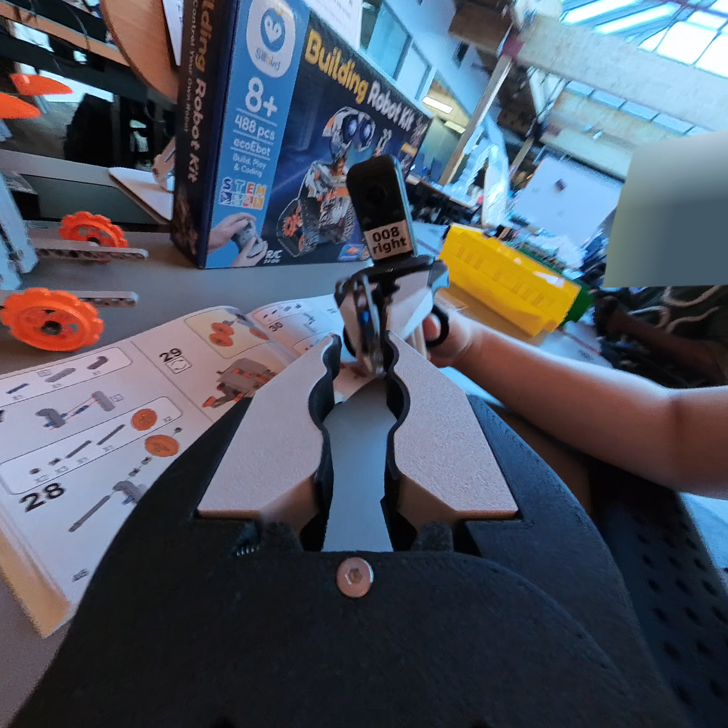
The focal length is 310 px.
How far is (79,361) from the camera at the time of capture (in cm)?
18.0

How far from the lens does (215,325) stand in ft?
0.753

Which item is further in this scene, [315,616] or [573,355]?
[573,355]

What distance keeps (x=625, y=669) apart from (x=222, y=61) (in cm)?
34.3

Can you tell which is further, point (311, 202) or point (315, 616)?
point (311, 202)

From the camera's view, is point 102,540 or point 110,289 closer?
point 102,540

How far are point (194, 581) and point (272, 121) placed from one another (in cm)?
33.6

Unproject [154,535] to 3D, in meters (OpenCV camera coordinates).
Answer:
(-0.041, 0.034, 0.060)

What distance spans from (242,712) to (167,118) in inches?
78.89

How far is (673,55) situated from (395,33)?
384.4 centimetres

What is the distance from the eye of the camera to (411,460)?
7.4cm

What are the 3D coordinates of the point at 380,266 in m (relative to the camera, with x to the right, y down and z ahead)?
(0.014, -0.087, 0.275)

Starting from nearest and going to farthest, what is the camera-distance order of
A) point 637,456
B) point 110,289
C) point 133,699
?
point 133,699 < point 110,289 < point 637,456

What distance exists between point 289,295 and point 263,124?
0.153 meters

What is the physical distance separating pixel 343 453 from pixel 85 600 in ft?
0.538

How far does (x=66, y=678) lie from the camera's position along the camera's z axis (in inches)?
1.71

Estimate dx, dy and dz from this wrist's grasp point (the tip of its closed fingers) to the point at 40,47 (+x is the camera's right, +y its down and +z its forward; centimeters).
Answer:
(-98.7, -95.1, 78.0)

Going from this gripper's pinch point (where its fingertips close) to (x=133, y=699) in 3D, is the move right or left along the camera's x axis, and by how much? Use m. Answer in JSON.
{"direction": "left", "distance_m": 0.029}

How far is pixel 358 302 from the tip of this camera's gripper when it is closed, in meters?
0.017

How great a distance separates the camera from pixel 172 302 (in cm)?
25.5

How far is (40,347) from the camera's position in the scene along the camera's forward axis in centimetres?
17.0

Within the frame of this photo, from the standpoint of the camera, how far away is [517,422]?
337mm

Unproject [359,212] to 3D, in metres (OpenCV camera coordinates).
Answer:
(-0.004, -0.130, 0.262)

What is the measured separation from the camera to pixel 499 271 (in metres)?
0.619

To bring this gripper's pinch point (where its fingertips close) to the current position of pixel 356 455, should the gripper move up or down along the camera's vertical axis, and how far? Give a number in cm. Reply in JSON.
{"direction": "down", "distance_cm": 7.8}

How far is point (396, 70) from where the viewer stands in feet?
16.214

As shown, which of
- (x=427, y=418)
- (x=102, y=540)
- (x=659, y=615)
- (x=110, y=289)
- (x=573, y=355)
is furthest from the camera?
(x=573, y=355)
